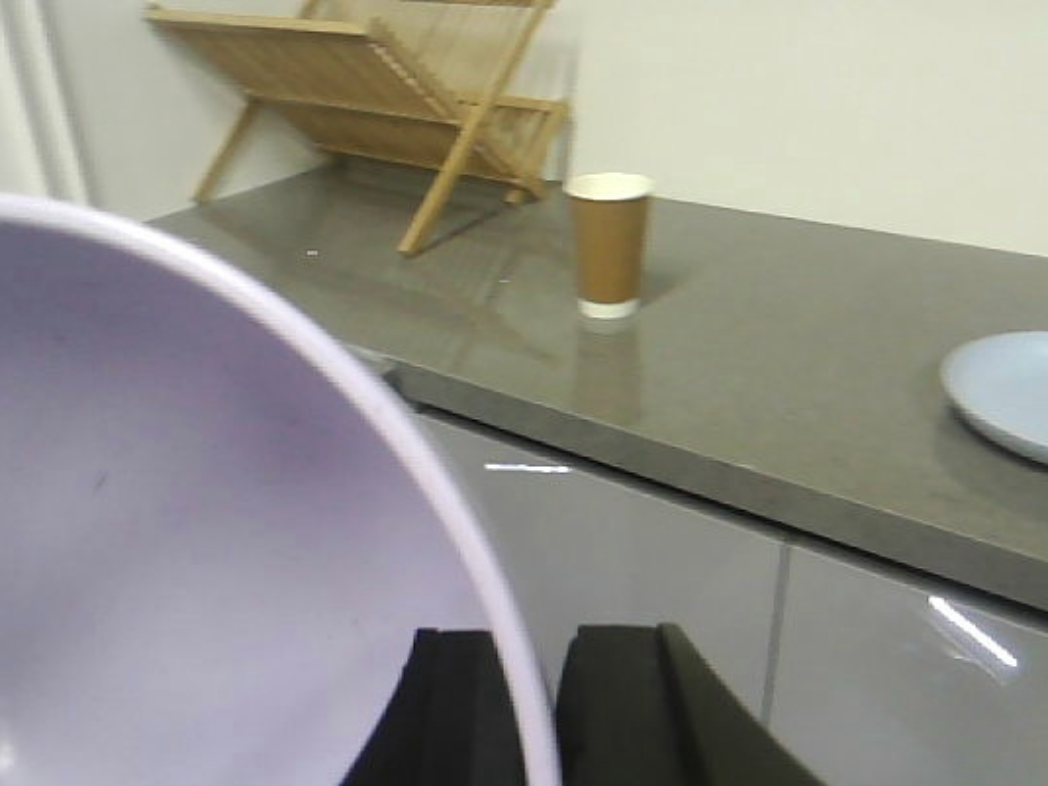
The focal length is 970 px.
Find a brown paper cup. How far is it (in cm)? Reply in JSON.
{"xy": [610, 200], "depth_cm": 93.4}
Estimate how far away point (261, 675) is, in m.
0.152
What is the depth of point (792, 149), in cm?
125.6
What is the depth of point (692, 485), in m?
0.797
